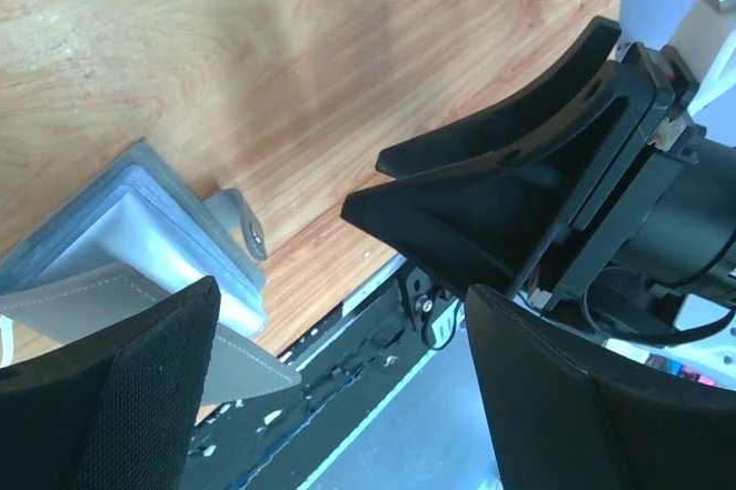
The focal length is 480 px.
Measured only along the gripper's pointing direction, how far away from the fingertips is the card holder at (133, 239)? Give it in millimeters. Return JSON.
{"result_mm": 34}
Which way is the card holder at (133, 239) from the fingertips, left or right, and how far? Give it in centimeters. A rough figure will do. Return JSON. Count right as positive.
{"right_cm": -8}
